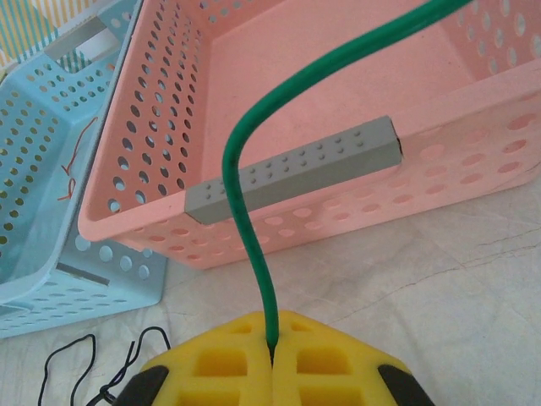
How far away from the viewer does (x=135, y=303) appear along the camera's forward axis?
21.3 cm

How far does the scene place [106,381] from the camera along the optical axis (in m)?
0.209

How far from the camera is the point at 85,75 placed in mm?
373

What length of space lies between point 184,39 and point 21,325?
0.882ft

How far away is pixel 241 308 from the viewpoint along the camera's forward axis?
0.191m

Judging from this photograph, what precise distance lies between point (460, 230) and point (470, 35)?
0.108 meters

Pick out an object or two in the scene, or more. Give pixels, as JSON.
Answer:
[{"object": "green wire", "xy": [232, 170]}]

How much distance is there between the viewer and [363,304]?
0.161 metres

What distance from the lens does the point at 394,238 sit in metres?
0.170

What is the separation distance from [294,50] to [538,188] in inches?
8.13

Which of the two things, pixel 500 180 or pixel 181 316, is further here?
pixel 181 316

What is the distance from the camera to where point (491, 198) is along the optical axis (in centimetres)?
15.8

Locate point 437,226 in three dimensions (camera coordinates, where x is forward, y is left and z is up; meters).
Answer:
(0.163, -0.084, -0.011)

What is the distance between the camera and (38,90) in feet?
1.261

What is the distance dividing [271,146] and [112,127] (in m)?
0.105

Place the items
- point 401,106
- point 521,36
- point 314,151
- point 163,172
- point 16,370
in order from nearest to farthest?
1. point 314,151
2. point 521,36
3. point 401,106
4. point 163,172
5. point 16,370

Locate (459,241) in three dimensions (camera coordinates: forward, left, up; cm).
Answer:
(15.5, -9.1, -1.8)

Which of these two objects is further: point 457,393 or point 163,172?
point 163,172
